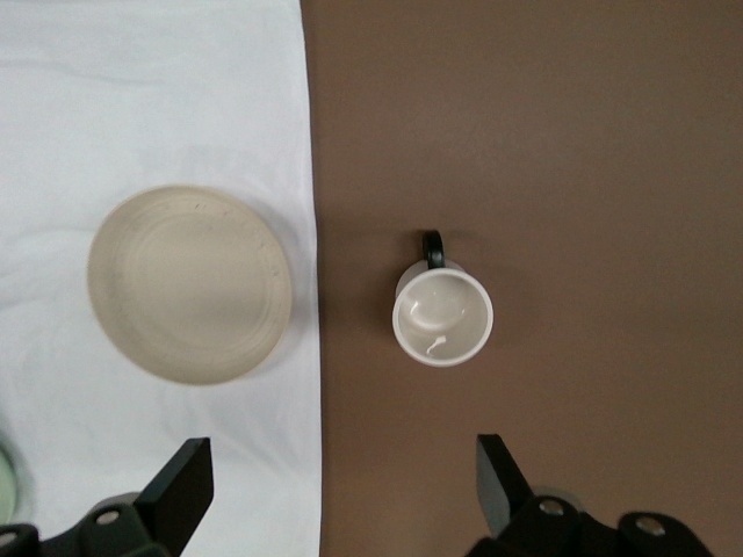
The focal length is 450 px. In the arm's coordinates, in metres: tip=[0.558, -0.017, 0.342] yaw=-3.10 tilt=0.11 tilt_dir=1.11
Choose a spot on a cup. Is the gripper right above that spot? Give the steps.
Cup: at (442, 313)
Spot straight below the gripper: (378, 266)
Error right in the image ≈ 0.071 m
Error up in the image ≈ -0.052 m
Image right, in the arm's axes = (cos(yaw), sin(yaw)) = (cos(-3.10), sin(-3.10)) = (-0.999, -0.042)
Image up, in the arm's axes = (-sin(yaw), cos(yaw)) = (0.042, -0.999)
Move = error right × image right + error up × image up = 0.071 × (-0.999, -0.042) + (-0.052) × (0.042, -0.999) = (-0.073, 0.049) m
Target = tip + move = (0.558, -0.017) + (-0.073, 0.049) = (0.485, 0.032) m
Length of the move = √((-0.073)² + 0.049²) = 0.088 m
Lined up (within 0.02 m)? 0.088 ≥ 0.02, so no
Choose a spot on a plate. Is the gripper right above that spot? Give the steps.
Plate: at (189, 281)
Spot straight below the gripper: (378, 266)
Error right in the image ≈ -0.214 m
Error up in the image ≈ -0.013 m
Image right, in the arm's axes = (cos(yaw), sin(yaw)) = (cos(-3.10), sin(-3.10)) = (-0.999, -0.042)
Image up, in the arm's axes = (-sin(yaw), cos(yaw)) = (0.042, -0.999)
Move = error right × image right + error up × image up = -0.214 × (-0.999, -0.042) + (-0.013) × (0.042, -0.999) = (0.213, 0.022) m
Target = tip + move = (0.558, -0.017) + (0.213, 0.022) = (0.771, 0.005) m
Length of the move = √(0.213² + 0.022²) = 0.214 m
Lined up (within 0.02 m)? 0.214 ≥ 0.02, so no
